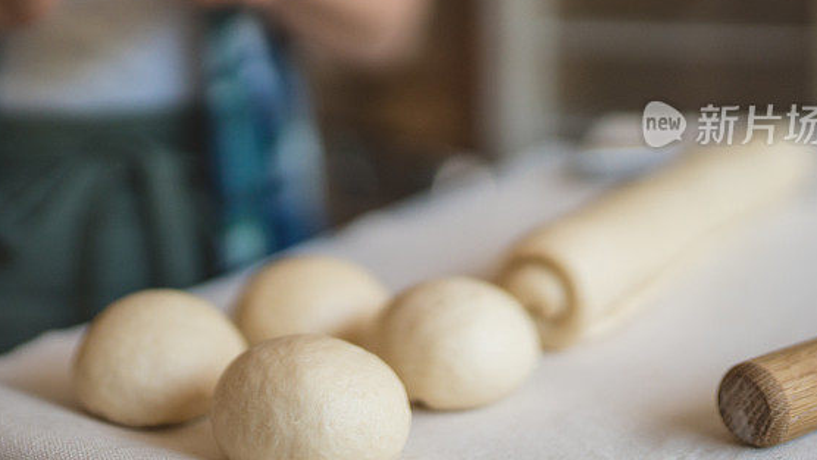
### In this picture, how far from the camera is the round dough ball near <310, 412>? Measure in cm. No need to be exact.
56 centimeters

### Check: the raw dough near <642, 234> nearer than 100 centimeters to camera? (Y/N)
Y

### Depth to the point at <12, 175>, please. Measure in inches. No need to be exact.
30 inches

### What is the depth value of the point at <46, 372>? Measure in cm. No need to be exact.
66 centimeters

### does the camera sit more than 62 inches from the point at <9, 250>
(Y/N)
N

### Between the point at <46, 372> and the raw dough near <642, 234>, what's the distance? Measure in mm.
285 millimeters

